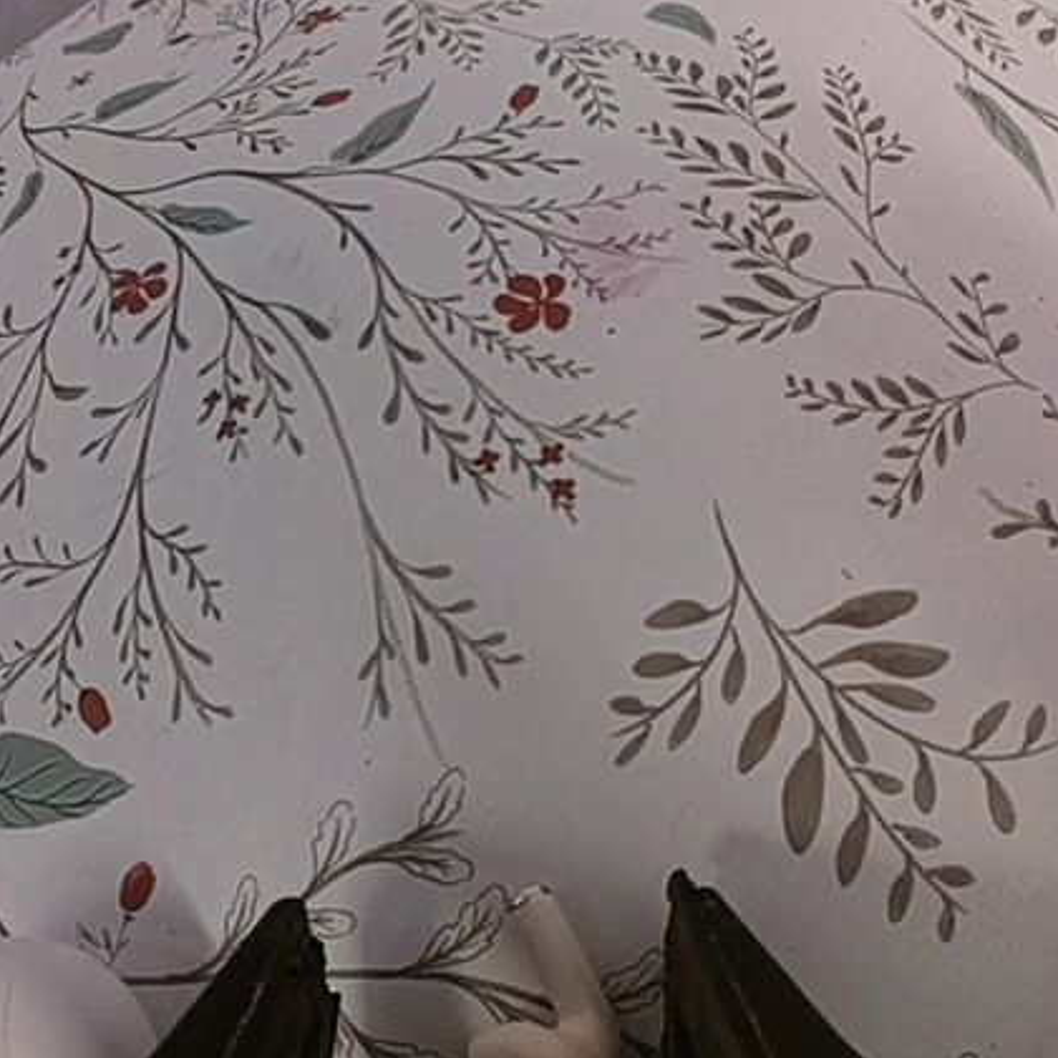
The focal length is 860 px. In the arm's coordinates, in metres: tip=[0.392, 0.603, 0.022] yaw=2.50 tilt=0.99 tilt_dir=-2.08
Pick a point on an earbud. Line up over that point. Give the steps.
Earbud: pixel (542, 1031)
Going straight down, the gripper lands at: (506, 934)
Gap right in the picture ≈ 0.005 m
Gap up in the picture ≈ -0.013 m
Picture right, in the arm's axes = (cos(yaw), sin(yaw)) = (cos(2.50), sin(2.50)) = (-0.801, 0.598)
Picture up, in the arm's axes = (-sin(yaw), cos(yaw)) = (-0.598, -0.801)
Move = gap right × picture right + gap up × picture up = 0.005 × (-0.801, 0.598) + (-0.013) × (-0.598, -0.801) = (0.004, 0.013) m
Goal = tip + move = (0.392, 0.603) + (0.004, 0.013) = (0.396, 0.616) m
Distance to move = √(0.004² + 0.013²) = 0.014 m
Lined up to begin with (within 0.02 m)? 0.014 < 0.02, so yes
